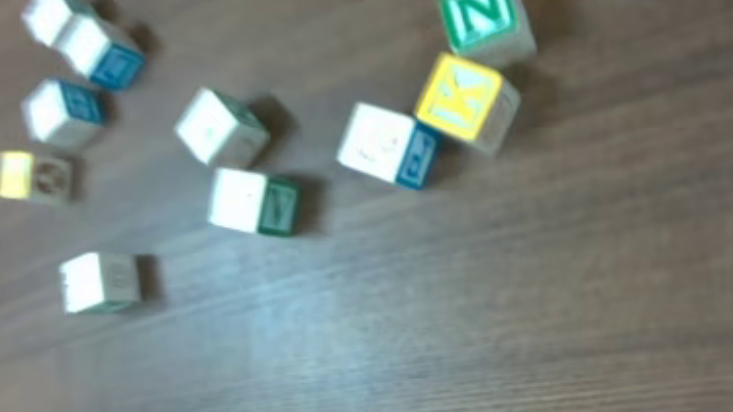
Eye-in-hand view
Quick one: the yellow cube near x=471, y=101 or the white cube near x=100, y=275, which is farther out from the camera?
The white cube, I'd say.
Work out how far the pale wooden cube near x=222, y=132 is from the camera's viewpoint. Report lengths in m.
0.331 m or so.
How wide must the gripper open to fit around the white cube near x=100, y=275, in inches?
It's about 1.7 in across.
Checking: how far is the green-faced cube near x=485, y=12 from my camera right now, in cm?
26.7 cm or so.
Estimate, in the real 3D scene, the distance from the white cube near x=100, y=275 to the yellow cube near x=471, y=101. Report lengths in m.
They're about 0.235 m apart.
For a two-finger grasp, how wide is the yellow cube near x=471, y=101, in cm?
It measures about 4.1 cm.
